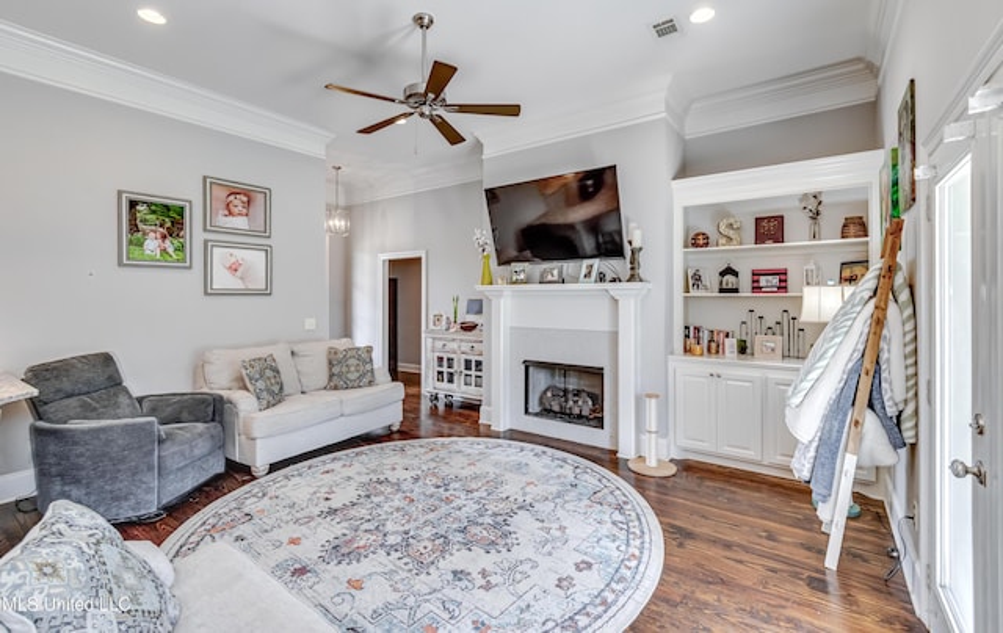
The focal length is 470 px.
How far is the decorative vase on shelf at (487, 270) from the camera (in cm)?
499.2
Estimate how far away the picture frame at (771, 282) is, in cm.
392.0
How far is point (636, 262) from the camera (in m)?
4.03
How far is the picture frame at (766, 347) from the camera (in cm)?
377.5
